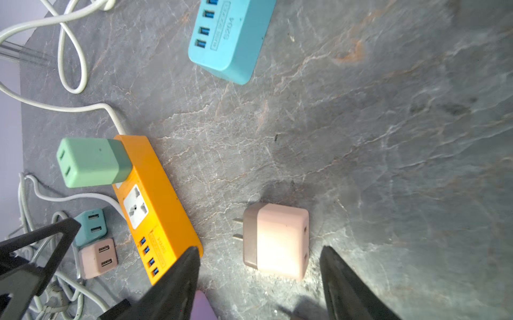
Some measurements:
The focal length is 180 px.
Input: Under the rule 'ignore the orange power strip located at column 166, row 199 unless it is the farther of it and the pink plug located at column 277, row 240 from the lens', is the orange power strip located at column 166, row 199 ignored?
Output: no
Input: Suppose we store range-from-camera for the pink plug located at column 277, row 240 and the orange power strip located at column 166, row 199. Which gets the minimum of the two ranges, the orange power strip located at column 166, row 199 or the pink plug located at column 277, row 240?
Output: the pink plug
Input: Suppose the camera were aimed squarely at the pink plug located at column 277, row 240. Which way, left or right, should it pan to center the orange power strip located at column 166, row 199?
Output: left
Input: Suppose the orange power strip located at column 166, row 199 is rotated so it points at the pink plug located at column 277, row 240. Does it then point right or left in the camera's view?
Output: right
